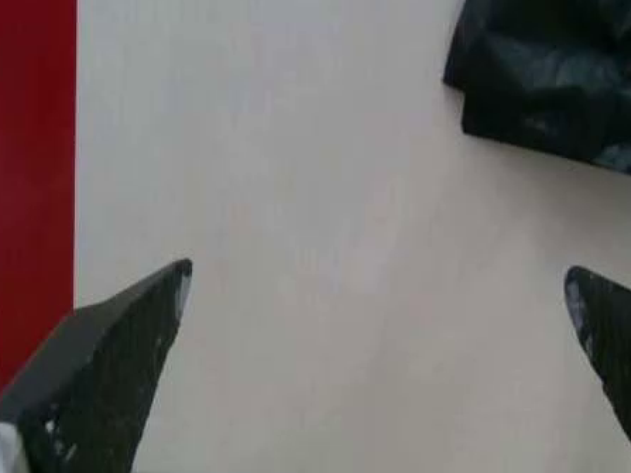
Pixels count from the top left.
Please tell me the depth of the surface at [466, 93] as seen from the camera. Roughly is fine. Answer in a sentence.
Along the camera's viewing axis, the surface at [466, 93] is 46 cm out.
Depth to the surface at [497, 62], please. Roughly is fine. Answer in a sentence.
The surface at [497, 62] is at a depth of 44 cm.
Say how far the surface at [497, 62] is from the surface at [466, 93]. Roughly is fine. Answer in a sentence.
The 3D distance between the surface at [497, 62] and the surface at [466, 93] comes to 4 cm.
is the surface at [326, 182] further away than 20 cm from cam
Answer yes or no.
yes
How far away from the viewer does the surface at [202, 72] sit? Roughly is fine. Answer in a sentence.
The camera's distance to the surface at [202, 72] comes out to 46 cm.
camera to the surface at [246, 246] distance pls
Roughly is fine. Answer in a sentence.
The surface at [246, 246] is at a depth of 49 cm.
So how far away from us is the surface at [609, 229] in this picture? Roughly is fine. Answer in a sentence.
The camera sees the surface at [609, 229] at a depth of 49 cm.
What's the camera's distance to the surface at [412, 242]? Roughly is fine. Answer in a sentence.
Relative to the camera, the surface at [412, 242] sits at a depth of 49 cm.
